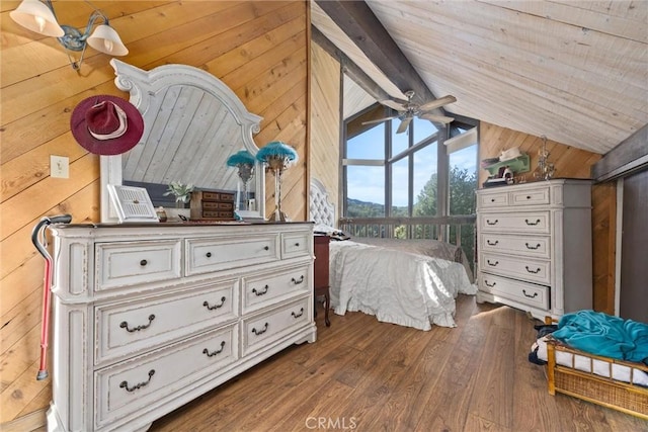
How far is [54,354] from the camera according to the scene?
132cm

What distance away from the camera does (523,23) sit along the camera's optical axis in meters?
1.50

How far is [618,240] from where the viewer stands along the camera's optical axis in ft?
8.64

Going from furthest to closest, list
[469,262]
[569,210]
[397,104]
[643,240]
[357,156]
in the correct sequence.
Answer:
[357,156] → [469,262] → [397,104] → [569,210] → [643,240]

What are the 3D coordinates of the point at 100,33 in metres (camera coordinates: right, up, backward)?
(-1.14, 0.93, -1.43)

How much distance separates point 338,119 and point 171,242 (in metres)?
4.70

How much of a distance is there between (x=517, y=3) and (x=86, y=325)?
2.46 meters

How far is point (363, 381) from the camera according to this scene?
178 centimetres

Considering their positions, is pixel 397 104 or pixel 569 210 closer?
pixel 569 210

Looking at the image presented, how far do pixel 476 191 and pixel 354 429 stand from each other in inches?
117

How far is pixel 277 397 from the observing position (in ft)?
5.38

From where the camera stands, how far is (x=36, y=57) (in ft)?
4.66

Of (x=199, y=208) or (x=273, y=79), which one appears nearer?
(x=199, y=208)

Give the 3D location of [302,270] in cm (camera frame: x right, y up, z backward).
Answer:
(-17, -44, -225)

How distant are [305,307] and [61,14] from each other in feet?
7.63

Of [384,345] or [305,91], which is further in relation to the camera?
[305,91]

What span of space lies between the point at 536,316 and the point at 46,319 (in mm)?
3657

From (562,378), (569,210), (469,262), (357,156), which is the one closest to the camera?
(562,378)

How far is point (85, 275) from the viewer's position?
3.79 feet

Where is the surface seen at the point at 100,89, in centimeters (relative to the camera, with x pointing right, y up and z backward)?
(-129, 73, -162)

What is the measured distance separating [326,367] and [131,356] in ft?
3.91

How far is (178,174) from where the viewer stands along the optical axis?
1.96 metres

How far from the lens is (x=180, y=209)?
195 centimetres
